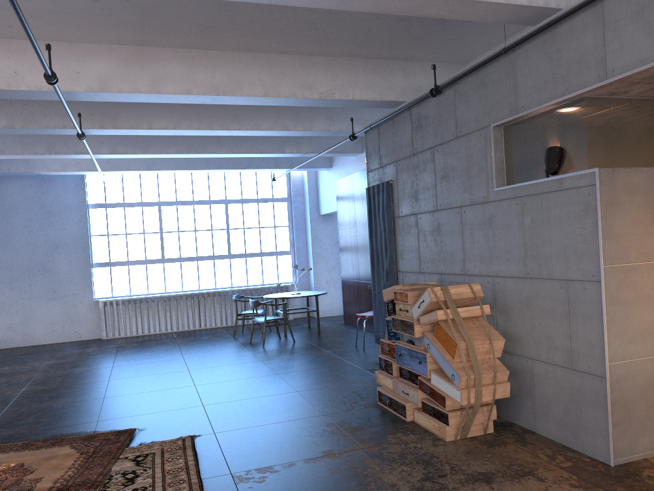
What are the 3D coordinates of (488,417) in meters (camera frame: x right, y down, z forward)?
(1.36, 1.45, 4.79)

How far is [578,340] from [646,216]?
1.04m

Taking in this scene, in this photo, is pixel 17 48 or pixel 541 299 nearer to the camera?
pixel 541 299

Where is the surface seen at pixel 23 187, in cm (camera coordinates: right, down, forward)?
(-646, -123, 1262)

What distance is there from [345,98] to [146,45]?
229 cm

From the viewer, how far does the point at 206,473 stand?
14.8 feet

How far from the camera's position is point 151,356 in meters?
10.1

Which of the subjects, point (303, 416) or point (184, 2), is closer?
point (184, 2)

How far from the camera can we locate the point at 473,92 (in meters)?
5.51

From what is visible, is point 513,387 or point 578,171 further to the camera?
point 513,387

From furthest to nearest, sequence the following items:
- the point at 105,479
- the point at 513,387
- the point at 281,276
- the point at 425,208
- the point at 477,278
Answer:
the point at 281,276, the point at 425,208, the point at 477,278, the point at 513,387, the point at 105,479

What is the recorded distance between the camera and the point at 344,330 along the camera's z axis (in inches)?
460

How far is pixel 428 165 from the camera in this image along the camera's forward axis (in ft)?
21.2

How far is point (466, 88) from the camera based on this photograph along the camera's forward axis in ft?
18.4

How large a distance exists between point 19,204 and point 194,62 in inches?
316

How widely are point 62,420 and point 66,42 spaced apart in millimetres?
4002

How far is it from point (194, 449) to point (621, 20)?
466cm

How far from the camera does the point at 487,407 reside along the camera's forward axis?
4.88 m

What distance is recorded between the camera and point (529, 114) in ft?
15.9

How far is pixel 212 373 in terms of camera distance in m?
8.32

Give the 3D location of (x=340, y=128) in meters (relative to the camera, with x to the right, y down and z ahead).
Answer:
(0.21, -1.80, 8.90)

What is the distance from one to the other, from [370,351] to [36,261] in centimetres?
787

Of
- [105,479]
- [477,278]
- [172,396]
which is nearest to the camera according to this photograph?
[105,479]
